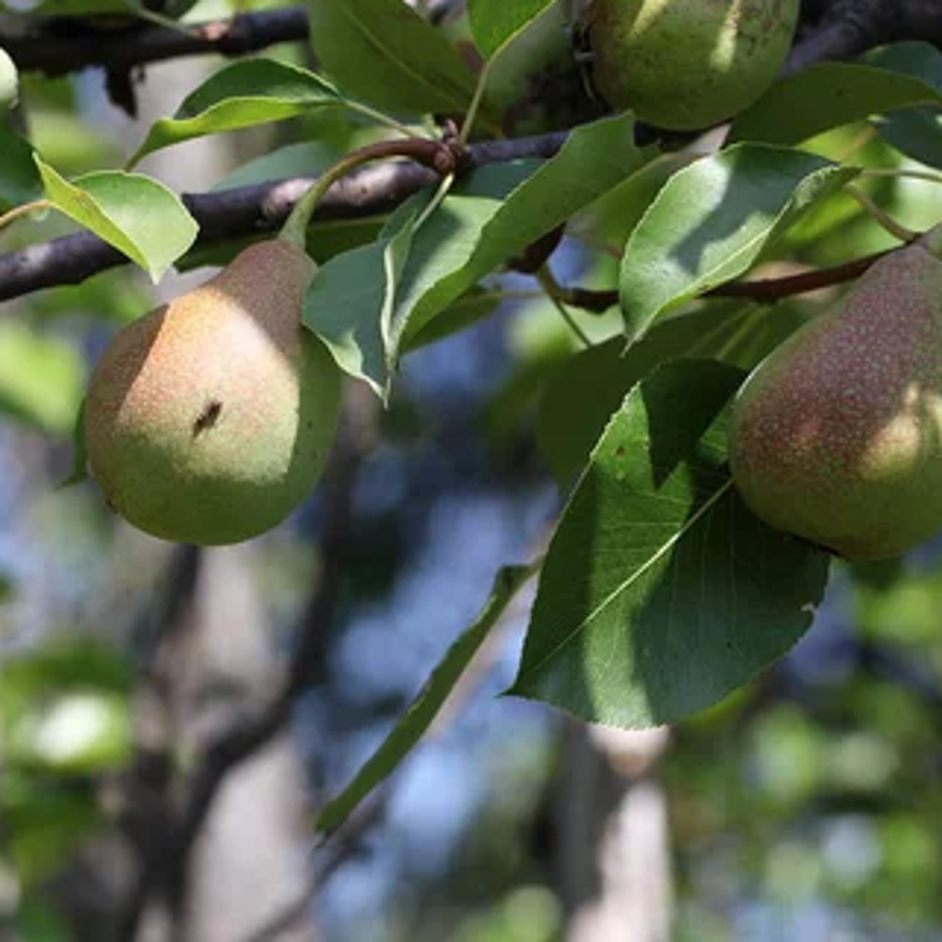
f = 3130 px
* **the pear near 864,415 z-depth:** 0.67 meters
* **real distance the unripe pear near 215,406 to the pear near 864,415:** 0.14 meters
* **camera-to-unripe pear near 215,406 distance:** 0.69 meters
* **distance camera to the leaf near 664,567:** 0.70 meters
* **depth reading for pixel 262,380:** 0.69 meters
